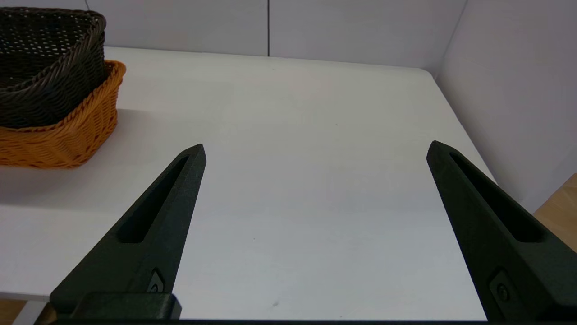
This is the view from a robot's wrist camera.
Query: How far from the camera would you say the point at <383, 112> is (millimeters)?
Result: 551 millimeters
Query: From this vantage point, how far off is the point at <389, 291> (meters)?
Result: 0.298 meters
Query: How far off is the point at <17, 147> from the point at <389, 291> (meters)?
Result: 0.464 meters
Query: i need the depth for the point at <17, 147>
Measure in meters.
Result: 0.354 meters
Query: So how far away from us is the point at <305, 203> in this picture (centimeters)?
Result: 37.8 centimeters
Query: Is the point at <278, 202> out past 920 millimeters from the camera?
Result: No
